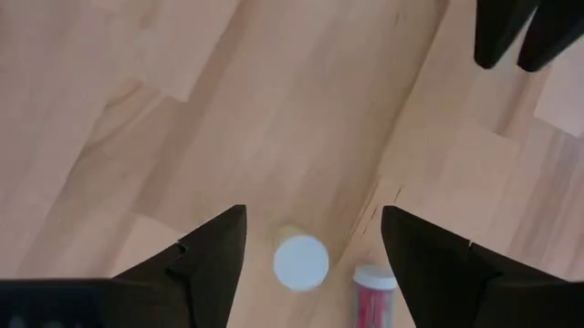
Quick sanity check: is the white cap at x=301, y=262 closer than 9 cm to the end effector tips?
Answer:
Yep.
